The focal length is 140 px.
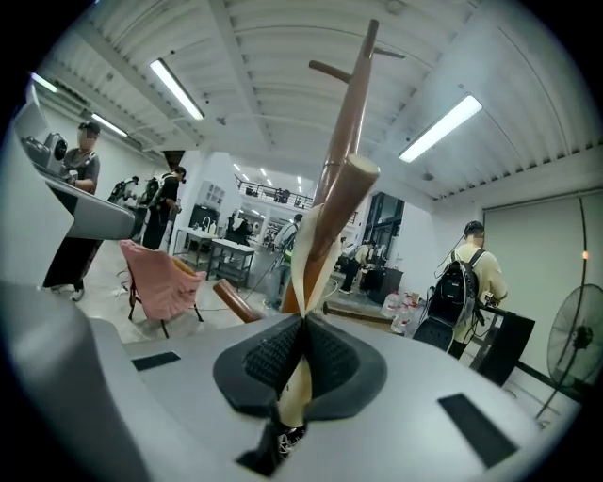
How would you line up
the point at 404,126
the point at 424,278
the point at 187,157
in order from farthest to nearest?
1. the point at 187,157
2. the point at 424,278
3. the point at 404,126

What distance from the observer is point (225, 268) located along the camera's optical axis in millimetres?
3080

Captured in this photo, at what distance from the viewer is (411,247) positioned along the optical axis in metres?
3.52

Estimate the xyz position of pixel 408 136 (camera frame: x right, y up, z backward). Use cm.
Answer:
(167.9, 170.0, -167.4)

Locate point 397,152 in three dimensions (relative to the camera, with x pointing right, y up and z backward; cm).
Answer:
(170.0, 165.5, -207.7)

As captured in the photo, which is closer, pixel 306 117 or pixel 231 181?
pixel 306 117

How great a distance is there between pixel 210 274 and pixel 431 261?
210.95 inches

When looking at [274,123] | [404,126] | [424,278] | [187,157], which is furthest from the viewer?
[187,157]

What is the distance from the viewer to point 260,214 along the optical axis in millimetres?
4391

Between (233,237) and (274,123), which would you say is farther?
(233,237)

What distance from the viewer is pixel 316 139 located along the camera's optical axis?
2552 mm

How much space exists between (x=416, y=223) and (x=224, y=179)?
19.805 feet

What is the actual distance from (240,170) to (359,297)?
210.85 inches

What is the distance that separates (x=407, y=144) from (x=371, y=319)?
3356 mm

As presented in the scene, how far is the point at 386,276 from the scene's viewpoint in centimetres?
324.6

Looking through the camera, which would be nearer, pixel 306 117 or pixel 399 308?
pixel 306 117

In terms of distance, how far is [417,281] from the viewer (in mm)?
2980

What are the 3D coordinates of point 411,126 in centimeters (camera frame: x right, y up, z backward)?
(159.1, 172.2, -146.0)

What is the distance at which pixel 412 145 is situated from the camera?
140.1 centimetres

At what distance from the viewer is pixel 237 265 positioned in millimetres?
3135

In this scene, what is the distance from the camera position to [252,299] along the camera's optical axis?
2.66 metres

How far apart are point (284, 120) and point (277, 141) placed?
83.4 cm

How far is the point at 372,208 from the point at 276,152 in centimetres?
360.3
